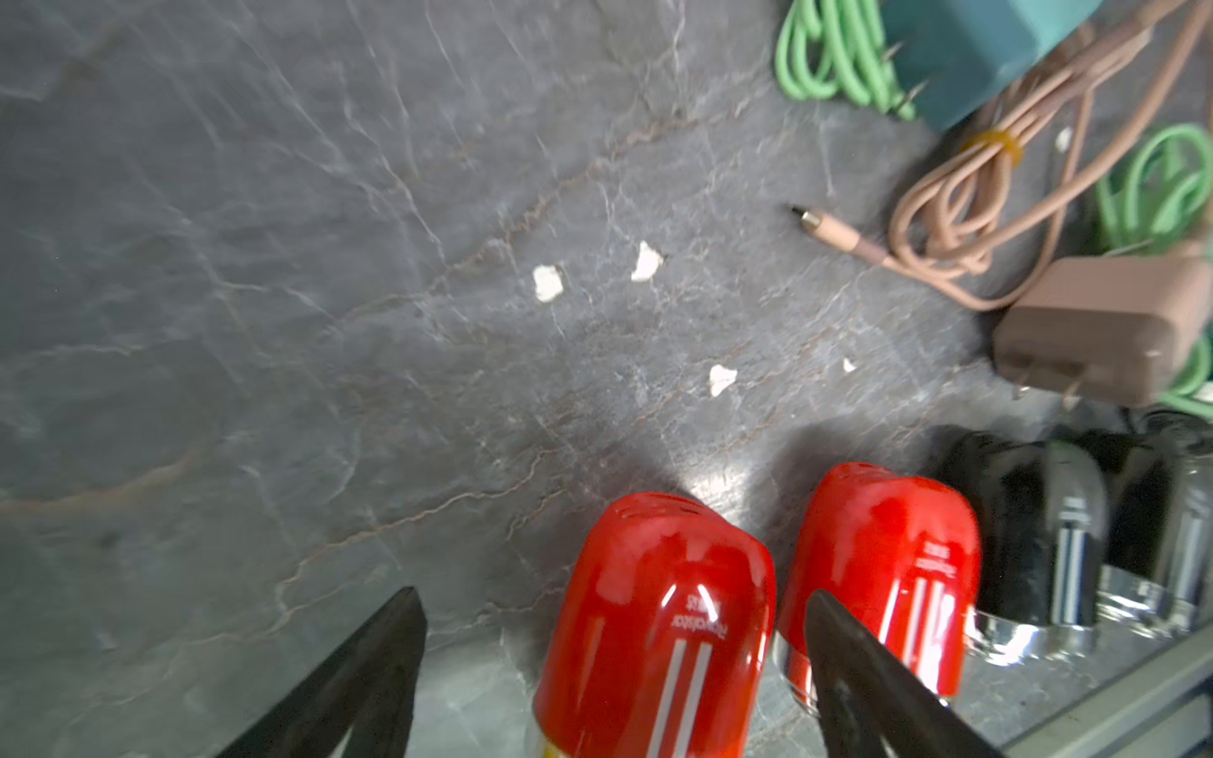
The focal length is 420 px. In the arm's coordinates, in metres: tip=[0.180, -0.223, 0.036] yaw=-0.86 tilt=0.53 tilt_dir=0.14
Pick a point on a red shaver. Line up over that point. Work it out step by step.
Red shaver: pixel (656, 590)
Going straight down, the gripper lands at: (616, 614)
Offset right in the picture: about 0.008 m
Offset up in the picture: about 0.006 m
Picture right, in the arm's axes = (cos(yaw), sin(yaw)) = (cos(-0.86), sin(-0.86)) = (0.652, -0.758)
Picture up, in the arm's axes = (-sin(yaw), cos(yaw)) = (0.758, 0.652)
Move = offset right * picture right + offset up * picture up = 0.008 * (0.652, -0.758) + 0.006 * (0.758, 0.652) = (0.010, -0.002) m
Goal = tip + move = (0.180, -0.223) + (0.010, -0.002) = (0.190, -0.225) m
Length of the move = sqrt(0.010^2 + (-0.002)^2) = 0.010 m
Lined up before the move (within 0.02 m)? 0.010 < 0.02, so yes
